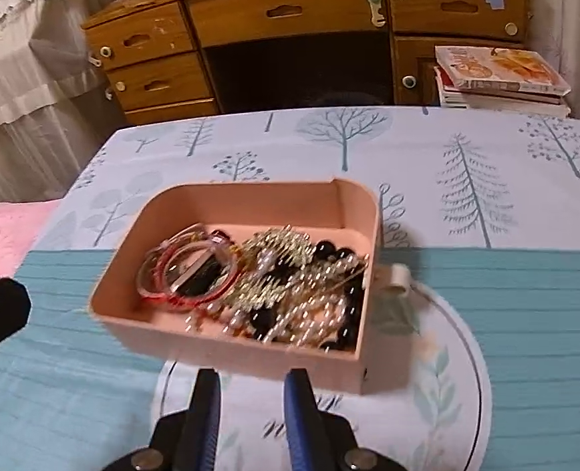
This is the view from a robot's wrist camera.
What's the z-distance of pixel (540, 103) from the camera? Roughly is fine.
Approximately 64 cm
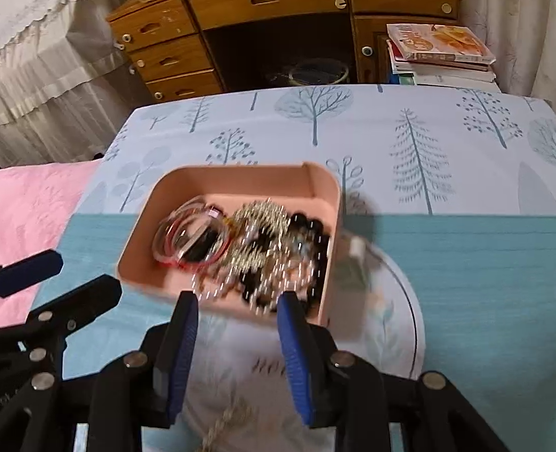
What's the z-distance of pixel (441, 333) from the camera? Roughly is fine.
Approximately 20 cm
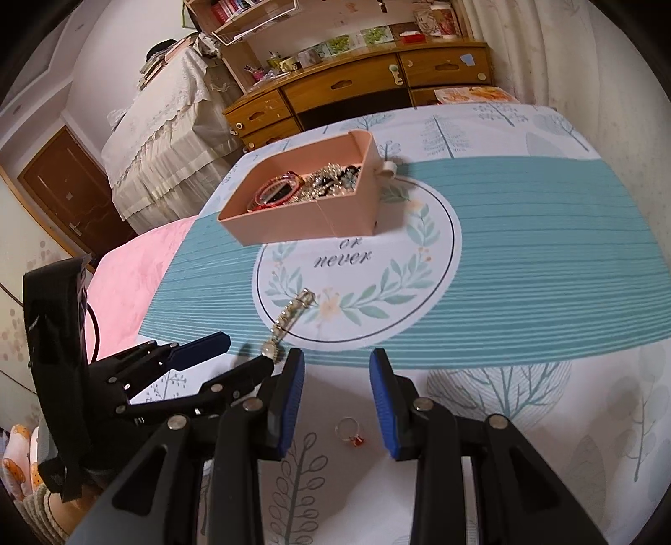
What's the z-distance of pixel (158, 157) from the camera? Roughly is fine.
Approximately 110 cm
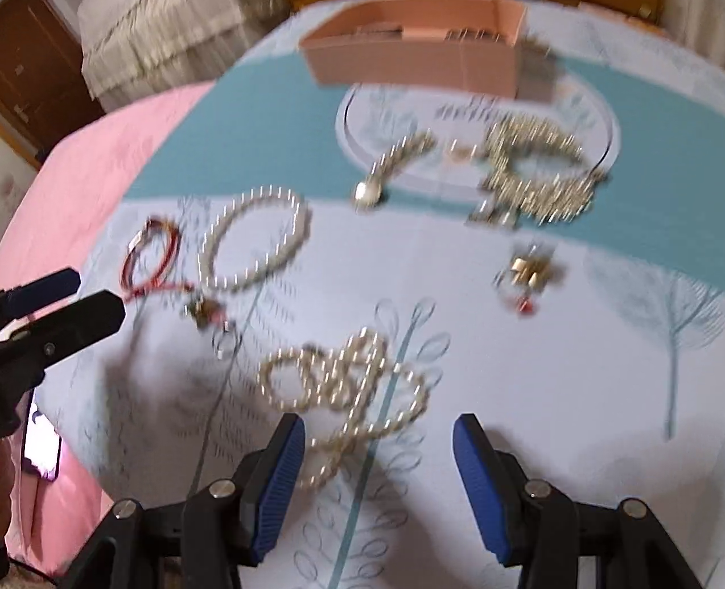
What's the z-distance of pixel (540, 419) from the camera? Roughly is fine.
Approximately 12 cm
